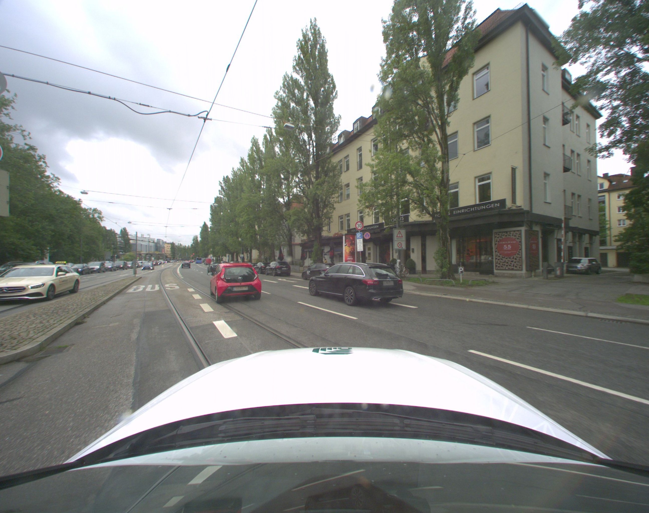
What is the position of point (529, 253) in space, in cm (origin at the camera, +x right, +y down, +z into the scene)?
(1352, -11, 1640)

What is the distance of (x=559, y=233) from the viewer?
19449mm

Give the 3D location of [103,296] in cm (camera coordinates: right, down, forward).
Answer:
(-895, 165, 965)

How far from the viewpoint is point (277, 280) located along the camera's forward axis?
1977 centimetres

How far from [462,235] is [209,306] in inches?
784

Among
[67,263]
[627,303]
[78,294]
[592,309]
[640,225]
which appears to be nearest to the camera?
[67,263]

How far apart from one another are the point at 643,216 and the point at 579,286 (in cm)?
3225

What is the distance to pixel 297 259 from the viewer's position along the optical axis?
2180 inches

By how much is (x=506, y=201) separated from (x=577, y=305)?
10.8 meters

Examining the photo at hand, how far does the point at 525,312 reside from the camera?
24.1 ft

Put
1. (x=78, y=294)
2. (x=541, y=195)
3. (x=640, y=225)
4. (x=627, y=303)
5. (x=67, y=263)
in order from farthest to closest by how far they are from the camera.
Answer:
1. (x=640, y=225)
2. (x=541, y=195)
3. (x=78, y=294)
4. (x=627, y=303)
5. (x=67, y=263)

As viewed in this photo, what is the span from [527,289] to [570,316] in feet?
18.5

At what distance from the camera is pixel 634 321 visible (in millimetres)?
6269

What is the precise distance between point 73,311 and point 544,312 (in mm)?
14060

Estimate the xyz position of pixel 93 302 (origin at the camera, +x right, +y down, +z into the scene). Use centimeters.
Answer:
(-815, 163, 838)

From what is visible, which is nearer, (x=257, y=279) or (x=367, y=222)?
(x=257, y=279)

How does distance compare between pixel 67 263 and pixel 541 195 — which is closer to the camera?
pixel 67 263

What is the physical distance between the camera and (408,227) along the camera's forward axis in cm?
2206

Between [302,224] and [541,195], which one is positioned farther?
[302,224]

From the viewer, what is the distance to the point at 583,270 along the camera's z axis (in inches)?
787

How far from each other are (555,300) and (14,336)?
592 inches

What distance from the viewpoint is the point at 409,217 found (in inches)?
928

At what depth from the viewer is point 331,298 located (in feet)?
31.7
